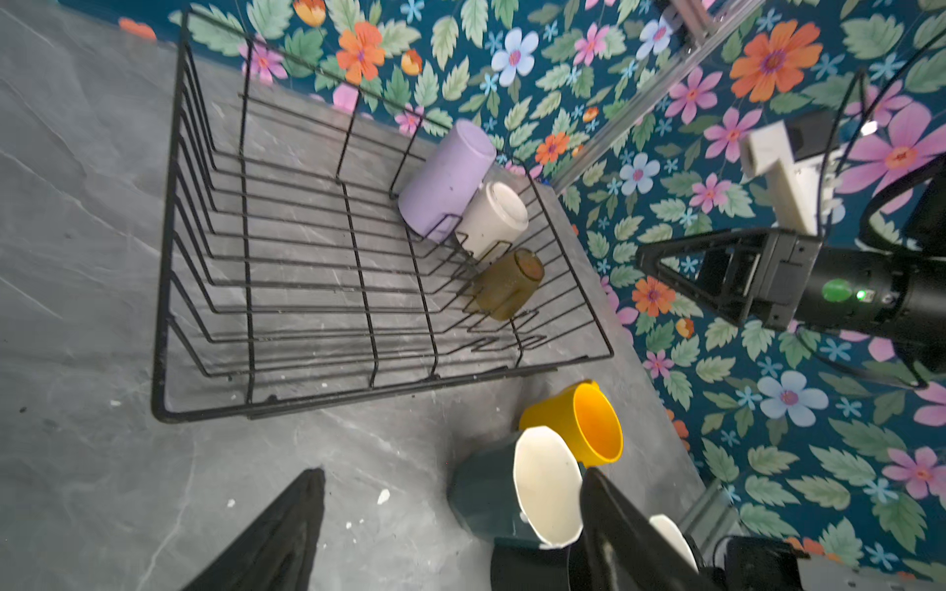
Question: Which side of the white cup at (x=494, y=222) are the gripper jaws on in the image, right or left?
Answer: left

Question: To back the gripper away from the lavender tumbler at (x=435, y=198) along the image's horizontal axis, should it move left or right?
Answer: right

